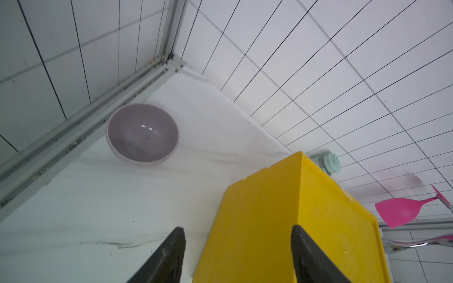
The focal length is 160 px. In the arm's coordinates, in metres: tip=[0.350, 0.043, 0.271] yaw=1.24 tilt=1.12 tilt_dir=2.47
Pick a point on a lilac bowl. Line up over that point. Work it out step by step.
Lilac bowl: pixel (143, 133)
Spot straight below the gripper: (152, 240)
Gap right in the picture ~ -0.062 m
Gap up in the picture ~ 0.177 m
Picture right, in the arm's axes = (cos(yaw), sin(yaw)) = (cos(1.24), sin(1.24)) = (0.325, 0.946)
Picture up, in the arm's axes = (-sin(yaw), cos(yaw)) = (-0.946, 0.325)
Move = gap right * picture right + gap up * picture up = -0.062 * (0.325, 0.946) + 0.177 * (-0.946, 0.325) = (-0.188, -0.001) m
Goal = tip + move = (0.350, 0.043) + (-0.188, -0.001) = (0.162, 0.042) m
Distance to move = sqrt((-0.188)**2 + (-0.001)**2) = 0.188 m
Lined up before moving (within 0.02 m)? 0.188 >= 0.02, so no
